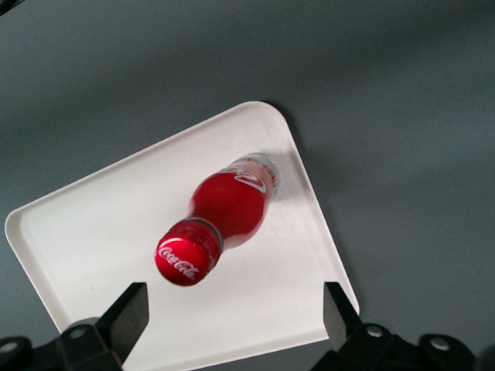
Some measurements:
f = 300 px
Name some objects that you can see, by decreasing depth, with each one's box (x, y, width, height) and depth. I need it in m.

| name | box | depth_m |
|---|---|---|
| white plastic tray | [5, 102, 353, 269] | 0.359 |
| red Coca-Cola bottle | [155, 153, 124, 133] | 0.181 |

